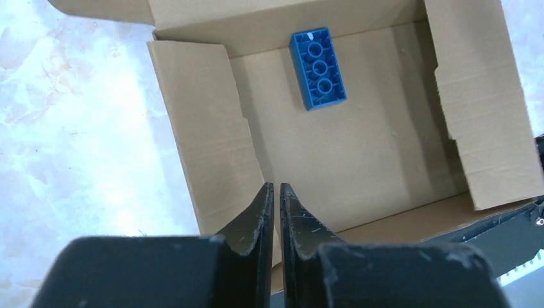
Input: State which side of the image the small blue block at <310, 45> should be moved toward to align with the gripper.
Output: left
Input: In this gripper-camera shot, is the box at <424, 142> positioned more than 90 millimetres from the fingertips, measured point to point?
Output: yes
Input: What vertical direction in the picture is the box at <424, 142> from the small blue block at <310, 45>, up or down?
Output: down
